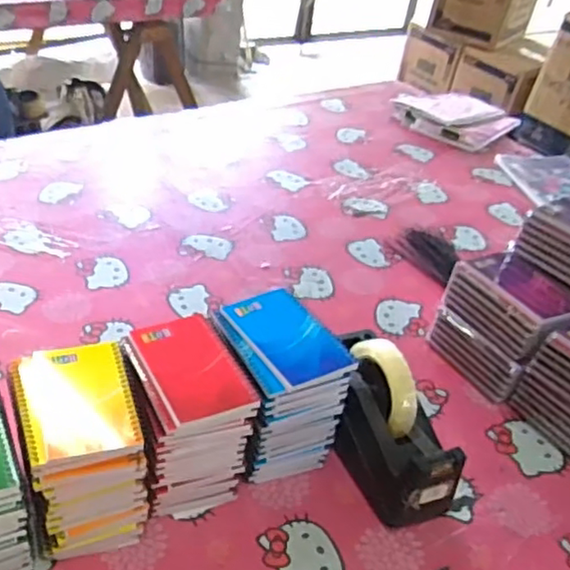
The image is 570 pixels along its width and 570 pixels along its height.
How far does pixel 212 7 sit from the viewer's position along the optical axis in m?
2.336

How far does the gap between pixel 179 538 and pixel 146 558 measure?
0.131 feet

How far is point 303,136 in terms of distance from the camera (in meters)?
1.394

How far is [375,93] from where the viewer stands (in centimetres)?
161.4

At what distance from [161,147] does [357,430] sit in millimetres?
776

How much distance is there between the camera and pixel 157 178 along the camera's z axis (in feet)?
3.796

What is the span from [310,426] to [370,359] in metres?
0.095

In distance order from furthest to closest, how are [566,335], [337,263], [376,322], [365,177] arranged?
[365,177]
[337,263]
[376,322]
[566,335]

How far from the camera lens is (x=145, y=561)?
566 millimetres

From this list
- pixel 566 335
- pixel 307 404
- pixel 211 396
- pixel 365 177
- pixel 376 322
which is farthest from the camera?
pixel 365 177

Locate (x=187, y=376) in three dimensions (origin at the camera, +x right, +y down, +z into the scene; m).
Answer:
(-0.092, 0.086, 0.583)

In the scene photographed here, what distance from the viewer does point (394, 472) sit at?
2.078 feet

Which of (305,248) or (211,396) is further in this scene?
(305,248)

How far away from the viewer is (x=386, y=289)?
987mm

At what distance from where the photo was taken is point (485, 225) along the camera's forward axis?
117.4cm

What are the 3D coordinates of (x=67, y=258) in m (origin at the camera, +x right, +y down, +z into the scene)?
(-0.327, -0.037, 0.935)

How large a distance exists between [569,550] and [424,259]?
0.500m

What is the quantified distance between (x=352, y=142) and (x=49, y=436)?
1044 millimetres

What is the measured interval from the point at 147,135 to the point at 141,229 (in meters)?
0.338

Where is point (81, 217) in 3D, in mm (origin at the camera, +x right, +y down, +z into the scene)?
(-336, -107, 1035)

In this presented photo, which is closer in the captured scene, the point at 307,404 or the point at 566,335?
the point at 307,404

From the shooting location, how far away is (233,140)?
1.326m

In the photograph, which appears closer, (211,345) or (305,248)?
(211,345)
